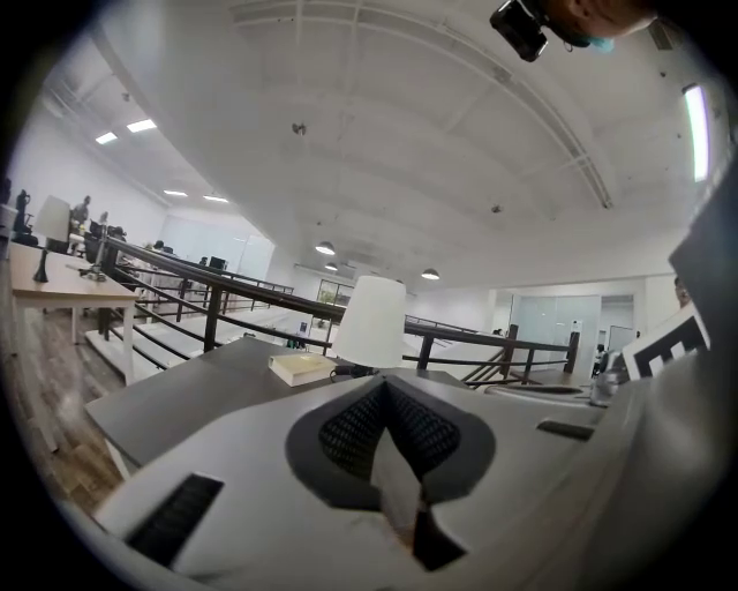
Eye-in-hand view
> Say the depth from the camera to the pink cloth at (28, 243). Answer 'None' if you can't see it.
None
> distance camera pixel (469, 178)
2.45 meters.
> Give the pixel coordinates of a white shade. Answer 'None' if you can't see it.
(373, 323)
